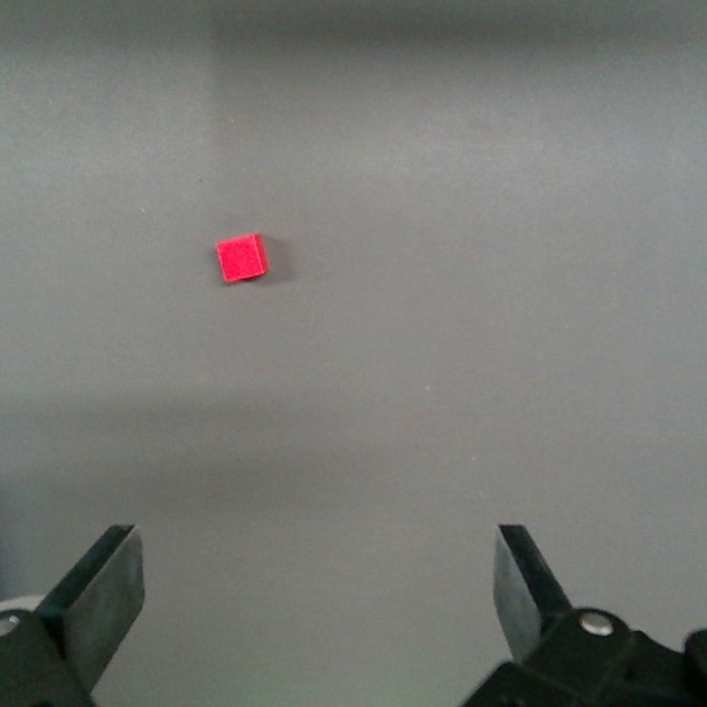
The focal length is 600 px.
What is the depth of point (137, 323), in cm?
58.0
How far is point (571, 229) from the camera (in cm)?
56.1
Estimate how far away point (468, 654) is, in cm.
64.1
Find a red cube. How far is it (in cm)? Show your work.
Pixel: (240, 255)
Opposite edges: (219, 263), (265, 253)
Size in pixels = √((265 − 219)² + (263 − 253)²) = 47 px
Real size ≈ 4.1 cm
Depth = focal length × real size ÷ size in pixels = 600 × 4.1 ÷ 47 = 52.3 cm
